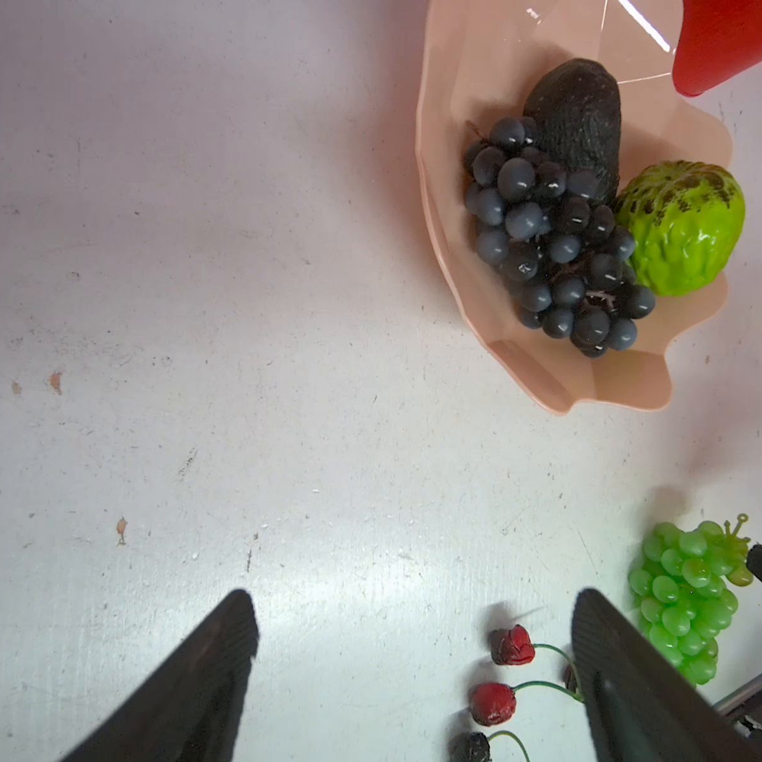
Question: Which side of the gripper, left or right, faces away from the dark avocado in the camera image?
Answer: left

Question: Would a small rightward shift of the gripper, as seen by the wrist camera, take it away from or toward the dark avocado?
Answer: toward

